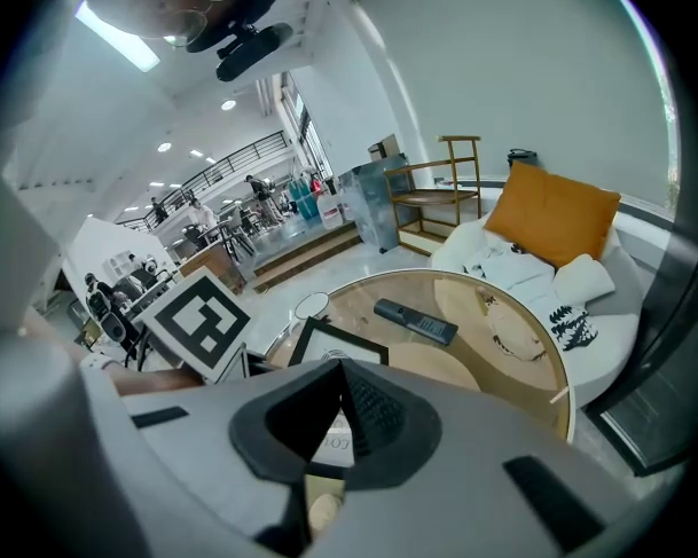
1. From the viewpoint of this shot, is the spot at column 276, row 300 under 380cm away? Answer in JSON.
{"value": true}
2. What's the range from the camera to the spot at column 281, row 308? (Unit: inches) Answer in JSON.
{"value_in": 57.3}
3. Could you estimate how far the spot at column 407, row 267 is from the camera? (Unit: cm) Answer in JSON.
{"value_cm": 128.4}
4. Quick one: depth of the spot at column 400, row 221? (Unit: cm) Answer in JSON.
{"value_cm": 150.2}
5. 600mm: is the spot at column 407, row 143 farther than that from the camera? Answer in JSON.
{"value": true}
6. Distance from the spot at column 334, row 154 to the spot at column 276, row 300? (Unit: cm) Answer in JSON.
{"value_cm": 270.1}
